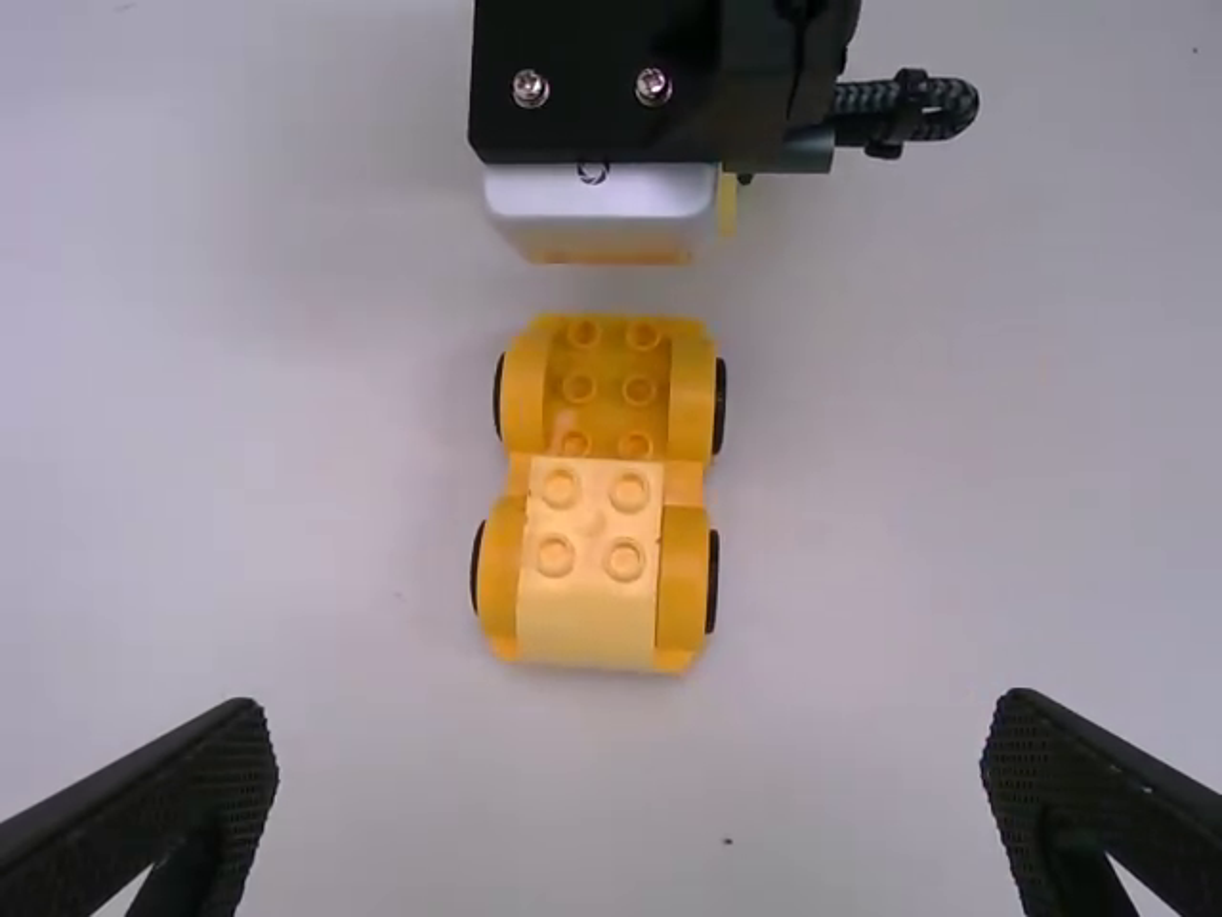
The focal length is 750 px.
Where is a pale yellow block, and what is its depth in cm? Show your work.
Pixel: (592, 539)
Opposite edges: (583, 666), (596, 458)
Size in pixels = sqrt((596 - 583)^2 + (666 - 458)^2) = 208 px
Physical size: about 4.9 cm
Distance from the camera = focal length * physical size / size in pixels = 750 * 4.9 / 208 = 17.7 cm
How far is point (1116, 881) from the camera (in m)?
0.08
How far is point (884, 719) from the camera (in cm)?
19.3
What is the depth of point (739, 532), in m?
0.21
